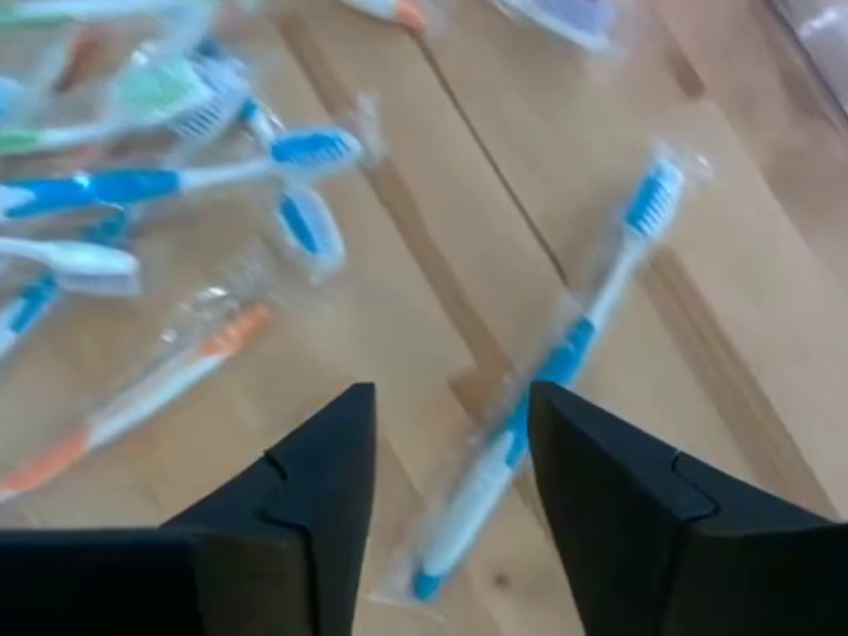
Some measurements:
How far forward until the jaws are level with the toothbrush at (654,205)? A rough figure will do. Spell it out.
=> one hundred seven millimetres
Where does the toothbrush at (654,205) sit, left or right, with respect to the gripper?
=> right
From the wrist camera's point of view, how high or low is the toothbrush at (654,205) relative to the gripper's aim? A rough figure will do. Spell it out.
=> twenty millimetres up
